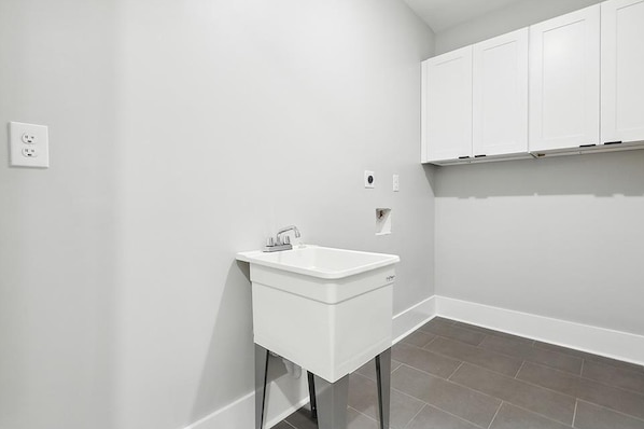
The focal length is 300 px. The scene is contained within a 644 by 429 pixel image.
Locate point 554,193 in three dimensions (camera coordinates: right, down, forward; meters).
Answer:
(1.80, -0.16, 2.34)

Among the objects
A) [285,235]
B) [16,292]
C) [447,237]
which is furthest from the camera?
[447,237]

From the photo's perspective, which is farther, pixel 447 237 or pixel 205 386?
pixel 447 237

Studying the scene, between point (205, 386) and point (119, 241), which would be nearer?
point (119, 241)

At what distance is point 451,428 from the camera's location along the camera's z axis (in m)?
1.43

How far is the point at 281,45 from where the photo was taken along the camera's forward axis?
1538 millimetres

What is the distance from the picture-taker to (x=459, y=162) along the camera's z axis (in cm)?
269

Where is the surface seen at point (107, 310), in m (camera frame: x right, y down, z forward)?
(-0.72, 0.32, 1.02)

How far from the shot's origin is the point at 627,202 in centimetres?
208

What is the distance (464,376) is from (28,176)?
7.43 ft

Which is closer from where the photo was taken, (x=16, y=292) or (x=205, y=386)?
(x=16, y=292)

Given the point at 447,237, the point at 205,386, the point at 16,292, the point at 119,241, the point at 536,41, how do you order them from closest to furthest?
1. the point at 16,292
2. the point at 119,241
3. the point at 205,386
4. the point at 536,41
5. the point at 447,237

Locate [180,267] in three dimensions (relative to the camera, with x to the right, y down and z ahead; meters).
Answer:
(-0.56, 0.21, 1.19)

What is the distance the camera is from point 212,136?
1285 millimetres

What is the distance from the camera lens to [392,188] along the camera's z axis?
7.79ft

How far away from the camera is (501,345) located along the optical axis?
2.28 metres

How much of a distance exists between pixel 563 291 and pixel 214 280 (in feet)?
8.30

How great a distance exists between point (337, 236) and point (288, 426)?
3.34 ft

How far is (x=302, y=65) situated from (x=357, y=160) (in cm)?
69

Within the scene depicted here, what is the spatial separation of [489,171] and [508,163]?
0.16 meters

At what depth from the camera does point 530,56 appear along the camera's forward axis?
219 cm

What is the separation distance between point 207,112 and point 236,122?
14 cm

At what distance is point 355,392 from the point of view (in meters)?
1.74
